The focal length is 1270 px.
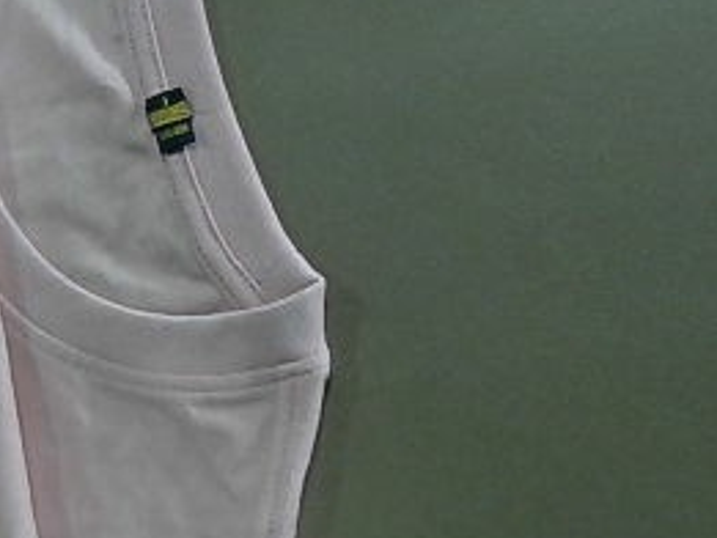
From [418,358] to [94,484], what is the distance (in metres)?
0.096

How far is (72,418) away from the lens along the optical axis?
35.2 cm

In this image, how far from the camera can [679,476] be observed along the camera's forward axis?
0.316 meters

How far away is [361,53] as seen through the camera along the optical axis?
1.136 ft

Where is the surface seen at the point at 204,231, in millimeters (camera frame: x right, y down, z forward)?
(-42, -10, 348)

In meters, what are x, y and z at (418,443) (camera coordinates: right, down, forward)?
(0.016, 0.045, 0.332)

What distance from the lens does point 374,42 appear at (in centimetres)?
34.6

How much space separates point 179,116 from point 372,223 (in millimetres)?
62

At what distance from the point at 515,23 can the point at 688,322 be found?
0.090 m

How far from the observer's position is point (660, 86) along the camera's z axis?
1.075 ft

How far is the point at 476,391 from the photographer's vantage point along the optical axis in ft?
1.081

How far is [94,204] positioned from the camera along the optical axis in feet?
1.172

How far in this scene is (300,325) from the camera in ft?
1.101

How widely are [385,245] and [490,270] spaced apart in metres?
0.029

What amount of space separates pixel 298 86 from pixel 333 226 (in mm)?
41

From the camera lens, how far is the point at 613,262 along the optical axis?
1.068ft

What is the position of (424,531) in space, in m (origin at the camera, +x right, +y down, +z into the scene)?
(0.017, 0.067, 0.329)
